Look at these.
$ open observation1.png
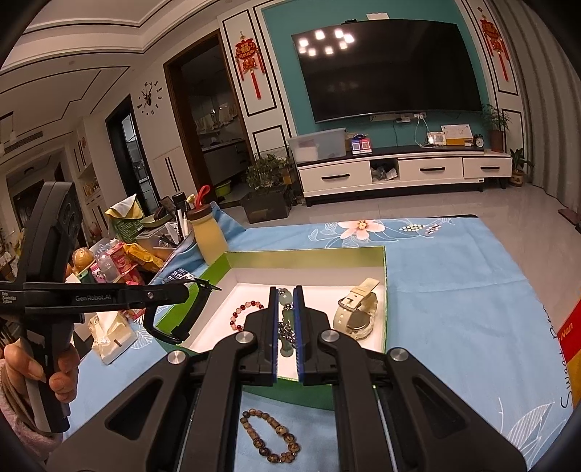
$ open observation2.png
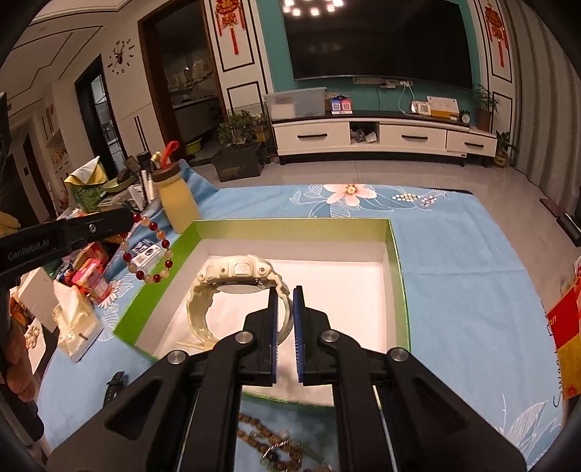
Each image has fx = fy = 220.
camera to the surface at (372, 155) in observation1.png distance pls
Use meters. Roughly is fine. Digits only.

1.6

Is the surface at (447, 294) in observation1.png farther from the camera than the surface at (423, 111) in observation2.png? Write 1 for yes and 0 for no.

0

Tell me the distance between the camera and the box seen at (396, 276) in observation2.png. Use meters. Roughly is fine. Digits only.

0.2

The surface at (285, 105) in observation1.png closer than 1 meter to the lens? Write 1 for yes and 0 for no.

0

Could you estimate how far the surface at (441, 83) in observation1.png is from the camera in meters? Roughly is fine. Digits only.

1.3

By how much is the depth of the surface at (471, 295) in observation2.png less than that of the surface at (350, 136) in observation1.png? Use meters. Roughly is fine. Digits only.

1.6

